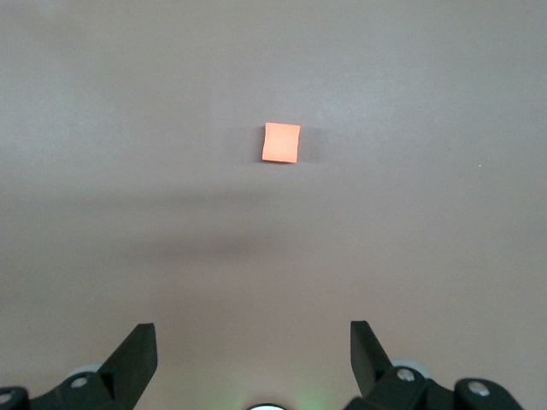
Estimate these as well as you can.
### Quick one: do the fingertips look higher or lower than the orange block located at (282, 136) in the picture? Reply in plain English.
In the picture, the fingertips appear lower than the orange block located at (282, 136).

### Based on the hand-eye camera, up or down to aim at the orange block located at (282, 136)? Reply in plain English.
Pointing the TCP at the orange block located at (282, 136) means moving it in the image up.

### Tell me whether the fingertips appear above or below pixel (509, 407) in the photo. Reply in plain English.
The fingertips appear above pixel (509, 407) in the photo.

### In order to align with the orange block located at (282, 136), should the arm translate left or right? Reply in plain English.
The lateral correction needed for the orange block located at (282, 136) is to the right.

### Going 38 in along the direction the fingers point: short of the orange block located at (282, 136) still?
No

